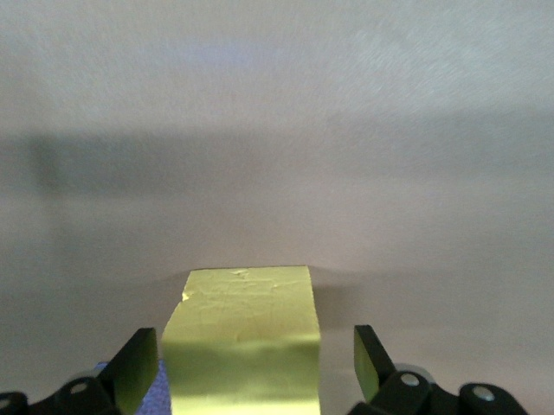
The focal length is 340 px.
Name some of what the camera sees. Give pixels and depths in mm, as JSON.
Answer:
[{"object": "yellow-green block", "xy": [244, 341], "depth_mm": 122}]

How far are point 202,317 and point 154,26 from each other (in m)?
0.129

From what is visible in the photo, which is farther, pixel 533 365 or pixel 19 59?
pixel 533 365

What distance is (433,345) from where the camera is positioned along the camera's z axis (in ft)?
0.649

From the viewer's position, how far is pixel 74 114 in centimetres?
15.9

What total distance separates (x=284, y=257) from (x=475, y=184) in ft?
0.344

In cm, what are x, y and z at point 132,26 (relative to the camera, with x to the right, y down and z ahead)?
(-6.5, -8.2, 14.8)

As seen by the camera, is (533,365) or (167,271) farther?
(533,365)

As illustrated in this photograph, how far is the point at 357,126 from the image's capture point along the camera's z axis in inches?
6.34

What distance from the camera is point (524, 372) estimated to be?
8.02 inches

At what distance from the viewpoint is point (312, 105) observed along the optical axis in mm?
158

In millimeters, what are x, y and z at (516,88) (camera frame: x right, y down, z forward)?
(112, -57, 156)

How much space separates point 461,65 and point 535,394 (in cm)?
20.6

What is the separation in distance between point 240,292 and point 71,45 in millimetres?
136

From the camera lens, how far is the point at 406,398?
9.5 cm

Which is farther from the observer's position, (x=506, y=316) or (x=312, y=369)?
(x=506, y=316)

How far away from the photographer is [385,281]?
0.607 ft

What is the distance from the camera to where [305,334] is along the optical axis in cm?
12.3
